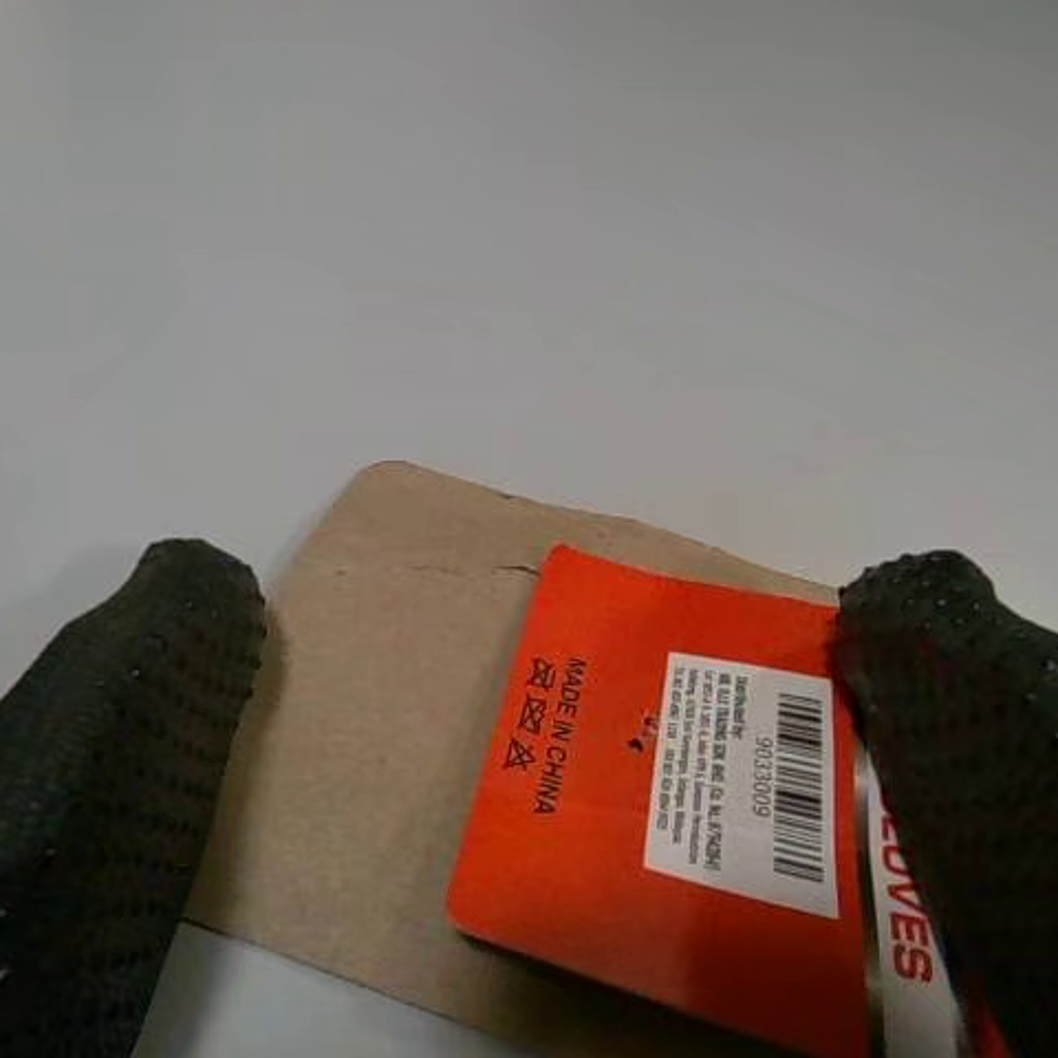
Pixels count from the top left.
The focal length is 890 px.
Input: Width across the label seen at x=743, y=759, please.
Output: 0.8 inches
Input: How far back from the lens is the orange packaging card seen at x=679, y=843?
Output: 3.7 inches
